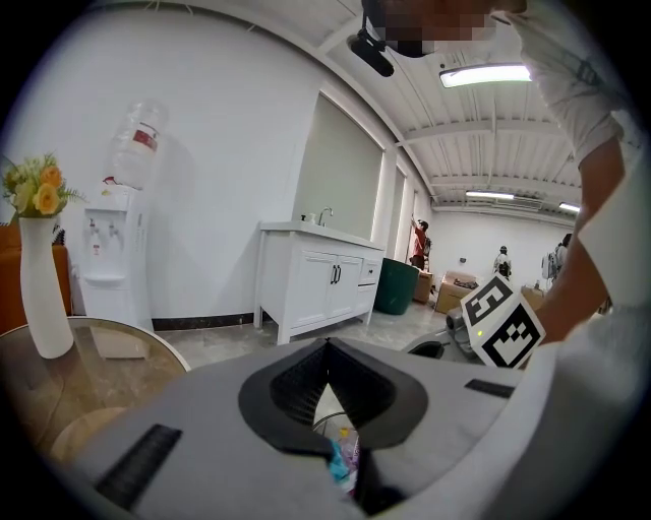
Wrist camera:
Give the pixel coordinates of a white cabinet. If it isn't there, say NOT_FOUND.
[315, 280]
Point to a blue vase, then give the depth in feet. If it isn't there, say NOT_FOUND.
NOT_FOUND
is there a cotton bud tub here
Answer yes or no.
no
